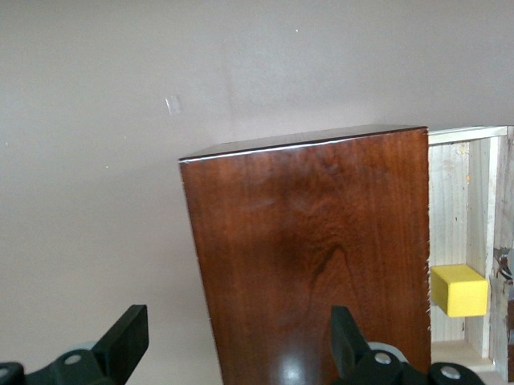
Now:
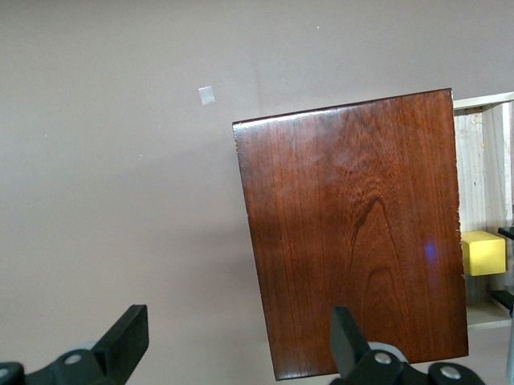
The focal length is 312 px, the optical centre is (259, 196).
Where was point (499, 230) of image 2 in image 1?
[479, 272]
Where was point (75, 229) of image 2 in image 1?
[44, 240]
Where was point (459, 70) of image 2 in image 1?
[455, 82]
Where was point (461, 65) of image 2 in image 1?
[457, 76]
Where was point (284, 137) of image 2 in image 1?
[236, 177]
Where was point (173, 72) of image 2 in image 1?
[138, 78]
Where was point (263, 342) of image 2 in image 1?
hidden
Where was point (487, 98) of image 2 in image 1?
[473, 132]
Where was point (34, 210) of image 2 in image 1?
[0, 219]
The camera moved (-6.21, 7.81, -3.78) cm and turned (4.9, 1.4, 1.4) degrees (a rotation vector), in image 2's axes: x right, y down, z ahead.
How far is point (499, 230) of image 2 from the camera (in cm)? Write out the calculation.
Match in image 1: (479, 272)
Lens distortion: small
With the camera's turn undone = (479, 272) rotated by (-4.9, -1.4, -1.4) degrees = (475, 294)
Shift in y = 294 - 230 = 64 px
Pixels from centre = 294 - 196 = 98 px
Depth = (focal length × move down - pixels from centre × move ahead) / shift = (312 × 7.81 - 98 × (-3.78)) / 64 = (2436.72 - (-370.44)) / 64 = 2807.16 / 64 = 43.9 cm
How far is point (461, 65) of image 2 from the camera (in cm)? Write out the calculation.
Match in image 1: (457, 76)
Lens distortion: small
With the camera's turn undone = (457, 76) rotated by (-4.9, -1.4, -1.4) degrees = (438, 103)
Shift in y = 103 - 65 = 38 px
Pixels from centre = 103 - 196 = -93 px
Depth = (focal length × move down - pixels from centre × move ahead) / shift = (312 × 7.81 - (-93) × (-3.78)) / 38 = (2436.72 - 351.54) / 38 = 2085.18 / 38 = 54.9 cm
